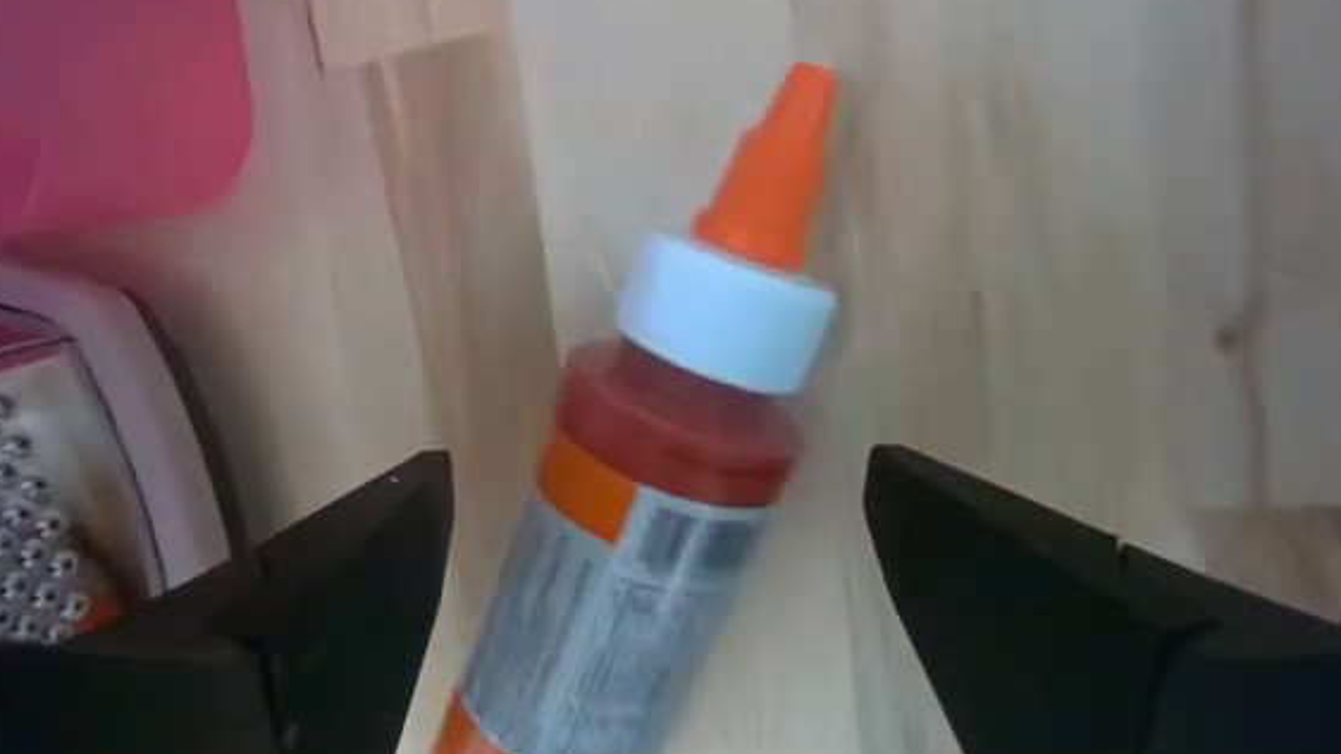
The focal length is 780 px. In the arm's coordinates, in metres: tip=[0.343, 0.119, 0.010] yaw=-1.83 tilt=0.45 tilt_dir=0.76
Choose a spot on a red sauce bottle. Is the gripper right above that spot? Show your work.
Red sauce bottle: pixel (652, 459)
Going straight down, the gripper lands at: (670, 480)
Offset right in the picture ≈ 0.001 m
Offset up in the picture ≈ 0.007 m
Picture right, in the arm's axes = (cos(yaw), sin(yaw)) = (cos(-1.83), sin(-1.83)) = (-0.256, -0.967)
Picture up, in the arm's axes = (-sin(yaw), cos(yaw)) = (0.967, -0.256)
Move = offset right · picture right + offset up · picture up = 0.001 · (-0.256, -0.967) + 0.007 · (0.967, -0.256) = (0.007, -0.003) m
Target = tip + move = (0.343, 0.119) + (0.007, -0.003) = (0.350, 0.116) m
Distance to move = √(0.007² + (-0.003)²) = 0.008 m
Lined up (within 0.02 m)? 0.008 < 0.02, so yes
